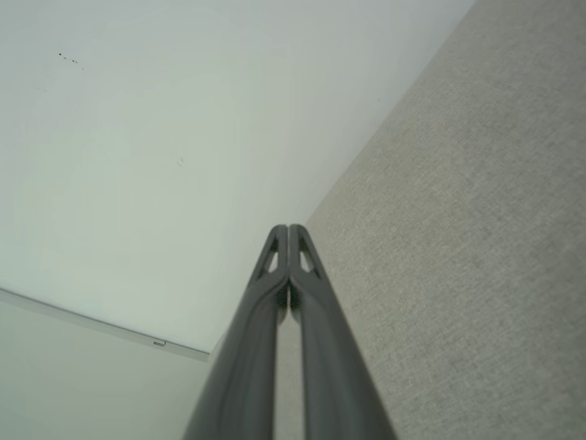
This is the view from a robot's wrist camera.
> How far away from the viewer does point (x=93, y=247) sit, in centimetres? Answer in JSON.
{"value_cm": 76.9}
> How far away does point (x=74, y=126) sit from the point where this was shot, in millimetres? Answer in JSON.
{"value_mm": 592}
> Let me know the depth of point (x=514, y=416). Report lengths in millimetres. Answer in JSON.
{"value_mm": 139}
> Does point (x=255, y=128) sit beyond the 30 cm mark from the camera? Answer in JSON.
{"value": true}
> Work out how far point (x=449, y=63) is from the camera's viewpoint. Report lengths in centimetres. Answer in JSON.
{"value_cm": 29.8}
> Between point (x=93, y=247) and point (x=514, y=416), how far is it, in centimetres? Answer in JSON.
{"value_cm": 89.3}
